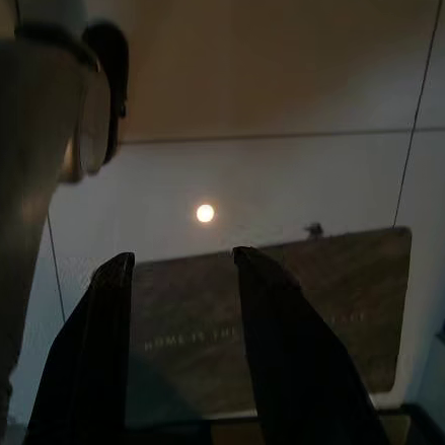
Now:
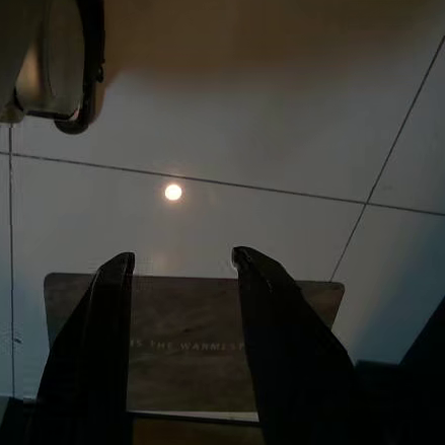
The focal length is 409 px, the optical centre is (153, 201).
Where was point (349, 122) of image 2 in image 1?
[375, 43]
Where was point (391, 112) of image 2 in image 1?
[418, 23]
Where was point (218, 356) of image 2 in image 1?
hidden
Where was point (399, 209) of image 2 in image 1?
out of view
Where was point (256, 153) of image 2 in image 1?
[285, 96]
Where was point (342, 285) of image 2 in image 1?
[407, 229]
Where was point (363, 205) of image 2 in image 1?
[410, 132]
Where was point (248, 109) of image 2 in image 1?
[267, 51]
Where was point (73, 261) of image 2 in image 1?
[117, 251]
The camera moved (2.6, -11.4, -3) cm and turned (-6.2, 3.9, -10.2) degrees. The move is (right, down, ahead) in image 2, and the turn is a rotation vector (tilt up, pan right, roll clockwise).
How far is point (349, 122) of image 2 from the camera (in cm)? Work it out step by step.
In image 1: (375, 43)
Lens distortion: small
With the camera's turn undone = (375, 43) rotated by (6.2, -3.9, 10.2) degrees = (377, 38)
Parallax in y = 38 - 122 = -84 px
Pixels from centre = 38 - 201 = -163 px
Depth = (focal length × move down - pixels from centre × move ahead) / parallax = (409 × (-11.4) - (-163) × (-3)) / (-84) = (-4662.6 - 489) / (-84) = -5151.6 / (-84) = 61.3 cm
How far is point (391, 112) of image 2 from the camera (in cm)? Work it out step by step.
In image 1: (418, 23)
Lens distortion: small
With the camera's turn undone = (418, 23) rotated by (6.2, -3.9, 10.2) degrees = (422, 26)
Parallax in y = 26 - 112 = -86 px
Pixels from centre = 26 - 201 = -175 px
Depth = (focal length × move down - pixels from centre × move ahead) / parallax = (409 × (-11.4) - (-175) × (-3)) / (-86) = (-4662.6 - 525) / (-86) = -5187.6 / (-86) = 60.3 cm
